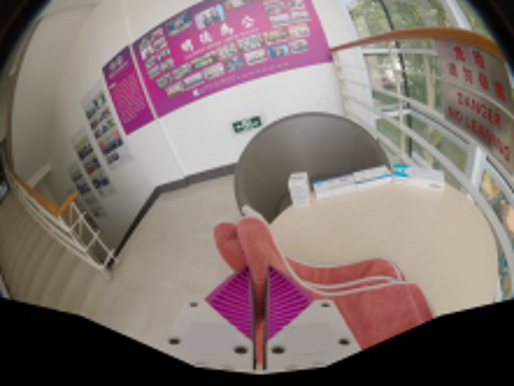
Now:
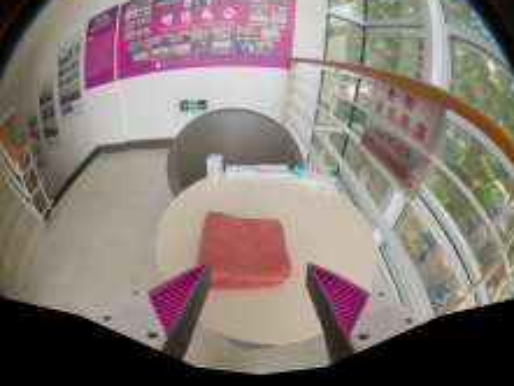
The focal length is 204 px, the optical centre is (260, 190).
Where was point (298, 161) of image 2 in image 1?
[383, 157]
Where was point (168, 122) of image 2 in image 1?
[226, 147]
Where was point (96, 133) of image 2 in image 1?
[151, 174]
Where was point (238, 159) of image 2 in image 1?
[317, 170]
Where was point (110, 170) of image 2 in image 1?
[175, 208]
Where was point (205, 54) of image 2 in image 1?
[242, 69]
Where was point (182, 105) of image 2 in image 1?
[235, 127]
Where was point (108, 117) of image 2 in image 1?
[160, 156]
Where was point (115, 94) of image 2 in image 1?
[160, 132]
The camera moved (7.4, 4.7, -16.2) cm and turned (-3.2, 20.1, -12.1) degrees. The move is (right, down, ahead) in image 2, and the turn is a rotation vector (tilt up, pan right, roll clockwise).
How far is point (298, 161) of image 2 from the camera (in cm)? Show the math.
Match in image 1: (383, 157)
Lens distortion: too large to triangulate
Depth ≈ 120.0 cm
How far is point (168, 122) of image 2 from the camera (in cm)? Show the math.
Match in image 1: (226, 147)
Lens distortion: too large to triangulate
Depth ≈ 234.3 cm
